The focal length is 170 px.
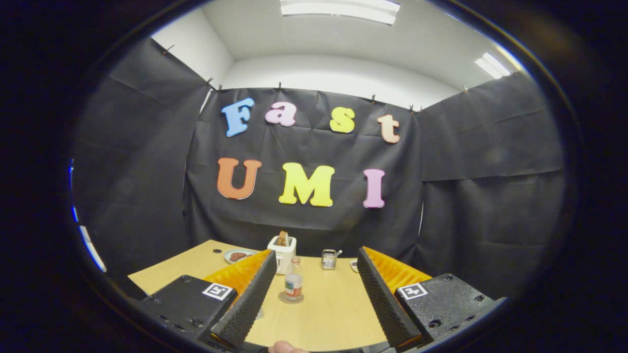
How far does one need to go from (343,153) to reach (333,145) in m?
0.09

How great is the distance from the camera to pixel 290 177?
3.587ft

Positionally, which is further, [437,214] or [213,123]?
[213,123]

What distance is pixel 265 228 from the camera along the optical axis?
1.01 meters

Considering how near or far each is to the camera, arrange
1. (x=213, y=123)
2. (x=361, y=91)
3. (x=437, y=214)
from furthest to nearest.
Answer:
(x=361, y=91), (x=213, y=123), (x=437, y=214)

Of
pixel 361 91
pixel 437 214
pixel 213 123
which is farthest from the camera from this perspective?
pixel 361 91

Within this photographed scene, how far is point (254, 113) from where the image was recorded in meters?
1.17

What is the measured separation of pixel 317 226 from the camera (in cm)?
103.4

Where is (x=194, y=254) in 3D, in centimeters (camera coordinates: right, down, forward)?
(-66.8, 47.7, 66.1)

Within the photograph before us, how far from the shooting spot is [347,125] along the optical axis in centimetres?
120.4

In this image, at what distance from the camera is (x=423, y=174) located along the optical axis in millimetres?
1145

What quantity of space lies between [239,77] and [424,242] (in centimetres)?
235.1

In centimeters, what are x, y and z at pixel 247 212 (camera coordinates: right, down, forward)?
(-43.7, 26.8, 102.4)

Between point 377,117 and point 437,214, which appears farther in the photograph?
point 377,117

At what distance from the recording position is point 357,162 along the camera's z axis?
1.15 metres

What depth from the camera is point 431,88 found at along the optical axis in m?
1.35

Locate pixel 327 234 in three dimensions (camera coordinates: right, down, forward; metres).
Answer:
(0.086, 0.424, 1.028)

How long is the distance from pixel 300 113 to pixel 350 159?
21.48 inches

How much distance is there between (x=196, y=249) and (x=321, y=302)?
78.4cm

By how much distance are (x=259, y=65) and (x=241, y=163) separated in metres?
1.26

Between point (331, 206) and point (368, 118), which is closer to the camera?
point (331, 206)

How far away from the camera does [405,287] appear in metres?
0.06

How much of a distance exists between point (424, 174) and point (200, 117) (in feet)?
6.13
